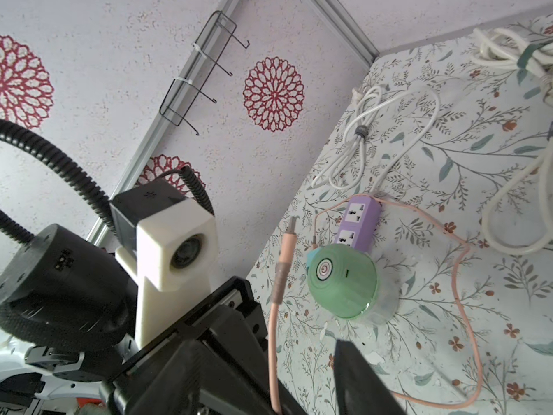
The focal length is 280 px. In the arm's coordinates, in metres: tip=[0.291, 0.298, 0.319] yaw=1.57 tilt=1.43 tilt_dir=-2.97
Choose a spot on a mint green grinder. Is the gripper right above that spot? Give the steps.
Mint green grinder: at (348, 289)
Going straight down, the gripper lands: below the image
Gap right in the image ≈ -0.088 m
Gap up in the image ≈ 0.156 m
Image right, in the arm's axes = (cos(yaw), sin(yaw)) = (cos(1.57), sin(1.57)) = (0.001, 1.000)
Image up, in the arm's axes = (-sin(yaw), cos(yaw)) = (-1.000, 0.001)
Move = gap right × image right + gap up × image up = -0.088 × (0.001, 1.000) + 0.156 × (-1.000, 0.001) = (-0.156, -0.088) m
Goal = tip + move = (0.291, 0.298) + (-0.156, -0.088) = (0.135, 0.210) m
Distance to move = √((-0.156)² + (-0.088)²) = 0.179 m
Lined up (within 0.02 m)? 0.179 ≥ 0.02, so no
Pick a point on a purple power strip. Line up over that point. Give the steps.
Purple power strip: at (362, 213)
Going straight down, the gripper lands: below the image
Gap right in the image ≈ -0.068 m
Gap up in the image ≈ 0.312 m
Image right, in the arm's axes = (cos(yaw), sin(yaw)) = (cos(1.57), sin(1.57)) = (0.001, 1.000)
Image up, in the arm's axes = (-sin(yaw), cos(yaw)) = (-1.000, 0.001)
Move = gap right × image right + gap up × image up = -0.068 × (0.001, 1.000) + 0.312 × (-1.000, 0.001) = (-0.312, -0.068) m
Goal = tip + move = (0.291, 0.298) + (-0.312, -0.068) = (-0.021, 0.230) m
Distance to move = √((-0.312)² + (-0.068)²) = 0.319 m
Lined up before the move (within 0.02 m)? 0.319 ≥ 0.02, so no
